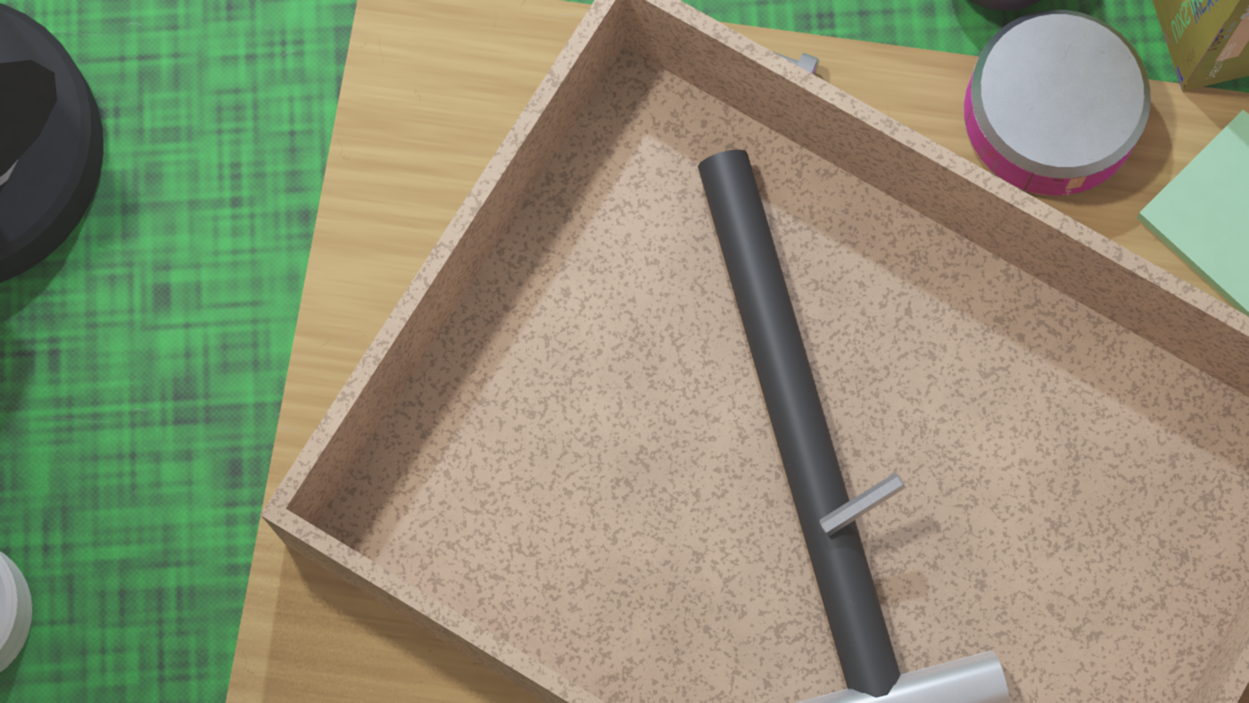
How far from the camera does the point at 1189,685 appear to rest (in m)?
1.06

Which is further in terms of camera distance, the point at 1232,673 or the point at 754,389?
the point at 754,389

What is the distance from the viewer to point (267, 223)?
112.7cm

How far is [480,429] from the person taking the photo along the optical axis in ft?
3.60

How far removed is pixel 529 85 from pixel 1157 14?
1.019 ft

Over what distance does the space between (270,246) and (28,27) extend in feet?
0.51

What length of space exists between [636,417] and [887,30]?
9.12 inches

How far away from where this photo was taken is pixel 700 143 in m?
1.13

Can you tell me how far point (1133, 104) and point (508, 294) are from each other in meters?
0.31

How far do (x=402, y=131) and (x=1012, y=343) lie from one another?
31.1 centimetres

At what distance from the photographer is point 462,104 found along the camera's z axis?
114.1cm

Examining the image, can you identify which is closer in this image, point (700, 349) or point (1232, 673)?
point (1232, 673)

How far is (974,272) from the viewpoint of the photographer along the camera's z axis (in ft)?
3.66

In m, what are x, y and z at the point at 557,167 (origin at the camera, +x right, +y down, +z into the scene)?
(-0.033, -0.089, 1.129)

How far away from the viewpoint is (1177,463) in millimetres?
1091

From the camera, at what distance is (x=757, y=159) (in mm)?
1130

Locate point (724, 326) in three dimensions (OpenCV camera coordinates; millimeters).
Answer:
(48, -12, 1109)

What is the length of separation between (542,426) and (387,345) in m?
0.10

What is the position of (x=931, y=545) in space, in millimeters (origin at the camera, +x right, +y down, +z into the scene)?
(142, 90, 1082)

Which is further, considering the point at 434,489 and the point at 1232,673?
the point at 434,489

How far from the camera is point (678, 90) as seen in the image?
3.737 feet
